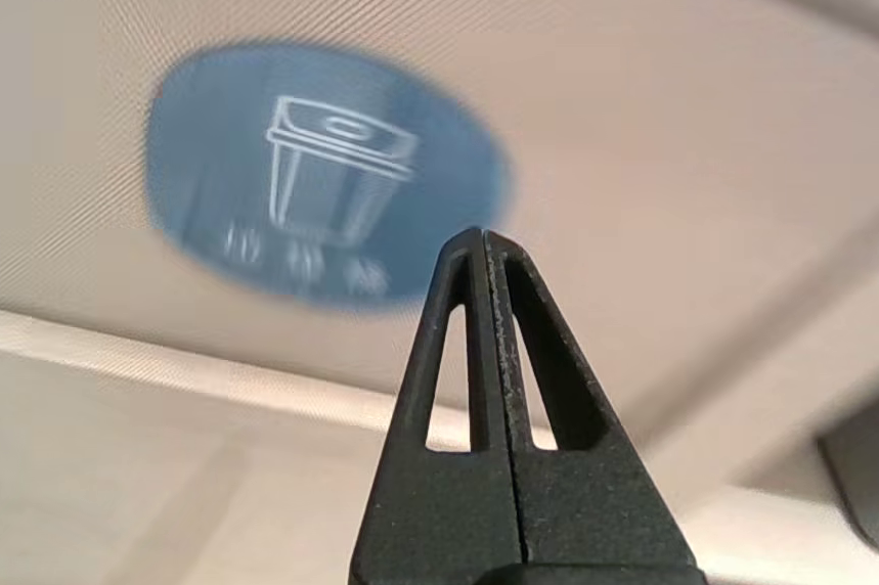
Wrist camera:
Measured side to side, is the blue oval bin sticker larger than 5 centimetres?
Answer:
yes
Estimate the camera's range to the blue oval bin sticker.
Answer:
17.7 centimetres
